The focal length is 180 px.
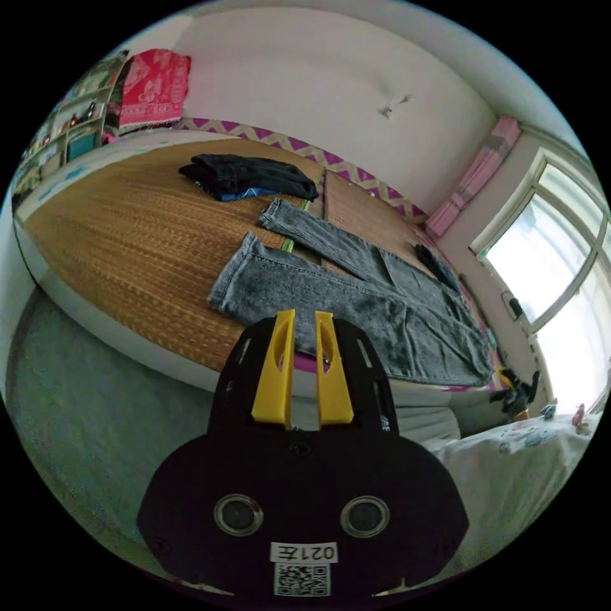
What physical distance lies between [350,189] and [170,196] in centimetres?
129.6

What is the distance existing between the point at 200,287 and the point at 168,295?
0.05 m

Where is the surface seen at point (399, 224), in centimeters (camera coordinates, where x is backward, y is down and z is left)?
(-122.0, -68.5, -71.4)

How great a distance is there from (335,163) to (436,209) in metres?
1.36

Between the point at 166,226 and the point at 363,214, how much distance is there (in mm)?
886

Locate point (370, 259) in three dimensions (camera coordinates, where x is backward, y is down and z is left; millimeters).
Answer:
(-524, -160, -189)

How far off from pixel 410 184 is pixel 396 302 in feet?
6.75

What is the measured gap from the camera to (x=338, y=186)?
109.3cm

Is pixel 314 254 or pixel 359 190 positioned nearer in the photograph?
pixel 314 254

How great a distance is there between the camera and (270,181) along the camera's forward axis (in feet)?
1.37

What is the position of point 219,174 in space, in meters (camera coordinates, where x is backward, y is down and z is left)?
(-0.319, -0.321, 0.211)

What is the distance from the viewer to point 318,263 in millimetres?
397

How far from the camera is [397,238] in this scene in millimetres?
867

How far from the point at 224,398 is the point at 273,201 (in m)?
0.50

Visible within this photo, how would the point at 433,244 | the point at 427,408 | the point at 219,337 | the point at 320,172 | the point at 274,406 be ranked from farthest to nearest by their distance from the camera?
the point at 433,244, the point at 320,172, the point at 427,408, the point at 219,337, the point at 274,406

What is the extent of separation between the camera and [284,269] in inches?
11.87

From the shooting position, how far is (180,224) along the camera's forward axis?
0.27 metres

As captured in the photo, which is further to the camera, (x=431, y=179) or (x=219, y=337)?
(x=431, y=179)

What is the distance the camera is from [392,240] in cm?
77.9

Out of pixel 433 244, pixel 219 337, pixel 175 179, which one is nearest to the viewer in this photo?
pixel 219 337

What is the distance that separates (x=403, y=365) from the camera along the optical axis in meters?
0.32

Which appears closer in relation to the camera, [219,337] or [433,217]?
[219,337]

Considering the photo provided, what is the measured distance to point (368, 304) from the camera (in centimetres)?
37.3
